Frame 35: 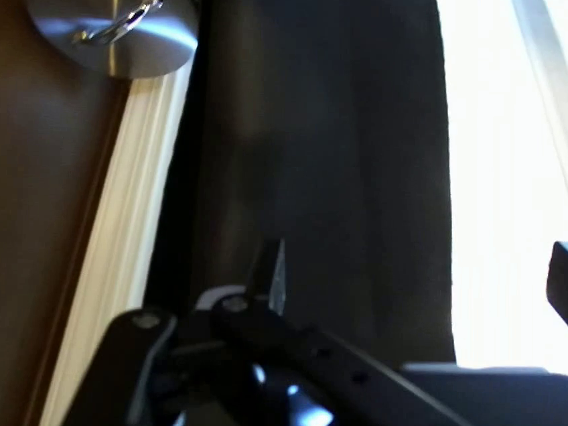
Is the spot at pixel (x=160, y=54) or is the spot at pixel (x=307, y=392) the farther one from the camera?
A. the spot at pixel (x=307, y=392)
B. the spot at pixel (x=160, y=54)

B.

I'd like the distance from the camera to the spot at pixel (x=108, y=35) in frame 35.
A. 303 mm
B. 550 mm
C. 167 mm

B.

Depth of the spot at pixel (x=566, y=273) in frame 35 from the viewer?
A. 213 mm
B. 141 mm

B.

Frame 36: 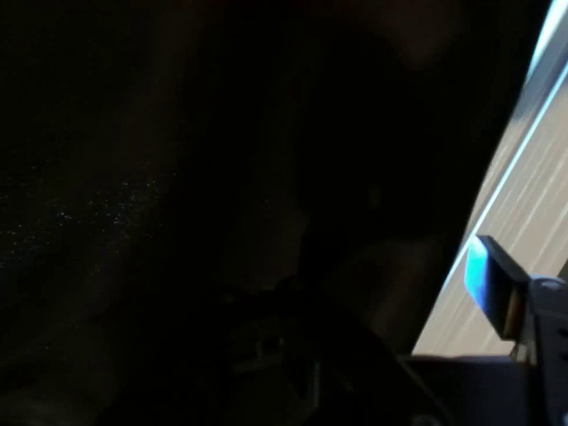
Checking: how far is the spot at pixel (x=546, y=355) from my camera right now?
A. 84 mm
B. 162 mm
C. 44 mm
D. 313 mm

A.

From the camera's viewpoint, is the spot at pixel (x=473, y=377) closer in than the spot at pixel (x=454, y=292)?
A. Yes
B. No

A.

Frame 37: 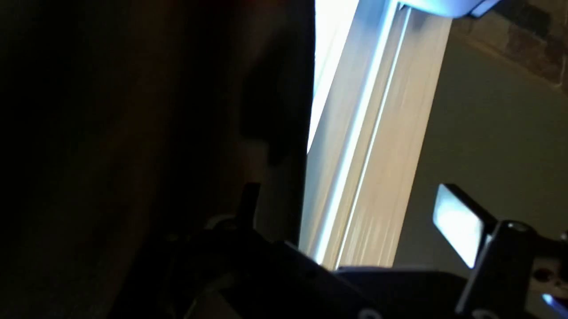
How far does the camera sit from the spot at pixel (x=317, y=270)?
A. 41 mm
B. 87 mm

B.

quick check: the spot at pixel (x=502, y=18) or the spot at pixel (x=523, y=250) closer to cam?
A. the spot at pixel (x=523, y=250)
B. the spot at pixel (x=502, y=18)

A.

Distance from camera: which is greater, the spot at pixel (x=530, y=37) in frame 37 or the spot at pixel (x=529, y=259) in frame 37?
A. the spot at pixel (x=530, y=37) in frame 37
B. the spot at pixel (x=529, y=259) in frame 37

A.

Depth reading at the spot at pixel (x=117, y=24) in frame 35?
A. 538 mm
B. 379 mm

A.

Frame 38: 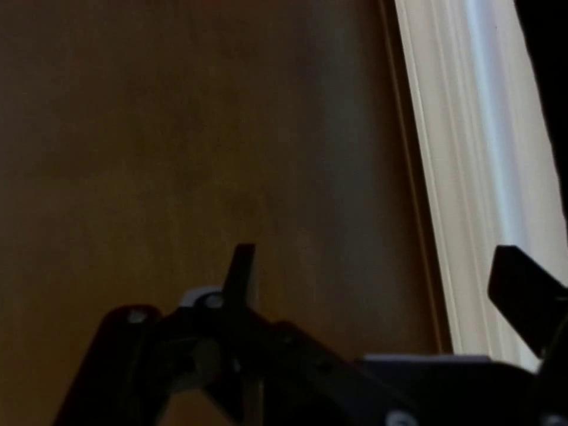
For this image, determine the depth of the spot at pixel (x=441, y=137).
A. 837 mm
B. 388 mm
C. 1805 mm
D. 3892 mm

B.

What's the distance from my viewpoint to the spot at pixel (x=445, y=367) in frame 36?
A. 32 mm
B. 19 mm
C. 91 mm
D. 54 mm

C.

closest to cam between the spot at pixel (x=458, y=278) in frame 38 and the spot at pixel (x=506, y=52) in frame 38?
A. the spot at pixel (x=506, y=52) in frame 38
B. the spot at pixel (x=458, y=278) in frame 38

A.

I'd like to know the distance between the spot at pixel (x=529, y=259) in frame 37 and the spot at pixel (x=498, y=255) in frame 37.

9 mm

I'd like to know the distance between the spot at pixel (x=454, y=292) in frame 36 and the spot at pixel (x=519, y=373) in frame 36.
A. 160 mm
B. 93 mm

A.

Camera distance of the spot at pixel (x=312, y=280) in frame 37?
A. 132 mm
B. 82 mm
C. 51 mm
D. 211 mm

B.

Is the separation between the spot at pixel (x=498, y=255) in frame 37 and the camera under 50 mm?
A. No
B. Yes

A.

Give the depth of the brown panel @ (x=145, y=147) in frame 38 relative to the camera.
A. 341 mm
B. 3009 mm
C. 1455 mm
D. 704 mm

A.

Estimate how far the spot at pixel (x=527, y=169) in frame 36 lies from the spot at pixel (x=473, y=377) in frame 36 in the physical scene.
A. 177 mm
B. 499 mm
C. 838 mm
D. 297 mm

A.

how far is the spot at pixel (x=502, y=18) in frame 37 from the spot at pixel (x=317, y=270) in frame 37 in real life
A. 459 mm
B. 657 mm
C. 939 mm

A.

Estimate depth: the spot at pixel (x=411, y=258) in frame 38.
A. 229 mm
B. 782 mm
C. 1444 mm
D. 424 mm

D.

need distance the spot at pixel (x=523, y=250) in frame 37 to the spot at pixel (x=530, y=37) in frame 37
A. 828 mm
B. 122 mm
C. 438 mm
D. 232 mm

C.

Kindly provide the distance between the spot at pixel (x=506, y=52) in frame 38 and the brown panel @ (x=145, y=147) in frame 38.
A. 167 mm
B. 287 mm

B.

